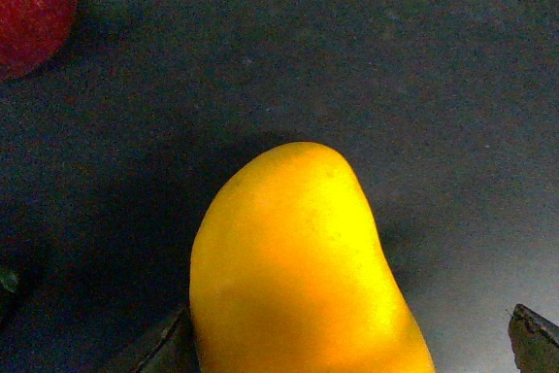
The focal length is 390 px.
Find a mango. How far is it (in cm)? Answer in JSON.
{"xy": [300, 311], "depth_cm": 8.5}
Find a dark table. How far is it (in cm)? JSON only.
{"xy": [486, 137], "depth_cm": 15.3}
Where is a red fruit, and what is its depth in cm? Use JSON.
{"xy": [28, 18], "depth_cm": 12.3}
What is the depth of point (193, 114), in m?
0.147
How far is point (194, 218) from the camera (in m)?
0.143
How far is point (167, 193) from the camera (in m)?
0.143
